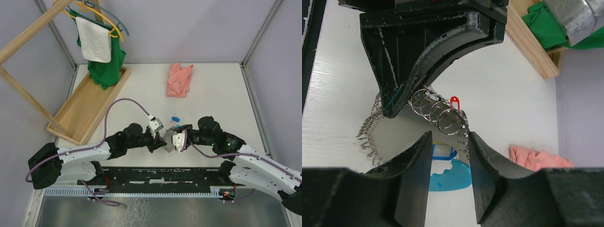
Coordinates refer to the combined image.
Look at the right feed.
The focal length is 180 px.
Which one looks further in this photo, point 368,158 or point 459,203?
point 459,203

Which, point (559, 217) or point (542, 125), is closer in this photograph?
point (559, 217)

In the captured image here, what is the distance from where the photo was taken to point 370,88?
288mm

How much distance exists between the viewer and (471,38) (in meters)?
0.11

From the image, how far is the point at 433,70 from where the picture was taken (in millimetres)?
146

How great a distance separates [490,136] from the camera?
17.13 inches

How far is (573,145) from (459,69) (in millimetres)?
489

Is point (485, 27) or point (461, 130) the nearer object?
point (485, 27)

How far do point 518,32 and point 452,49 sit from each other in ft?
1.52

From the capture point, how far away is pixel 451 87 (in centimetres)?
38.4

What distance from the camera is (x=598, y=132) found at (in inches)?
22.27

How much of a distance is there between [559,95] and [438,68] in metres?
0.66

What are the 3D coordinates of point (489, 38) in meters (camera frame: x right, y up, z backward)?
(0.024, 0.049, -0.119)

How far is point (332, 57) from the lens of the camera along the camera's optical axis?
0.26m

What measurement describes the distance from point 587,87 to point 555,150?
23.4 centimetres

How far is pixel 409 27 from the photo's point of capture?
0.392ft

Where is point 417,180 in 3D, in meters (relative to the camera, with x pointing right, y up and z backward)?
(-0.016, -0.029, -0.081)
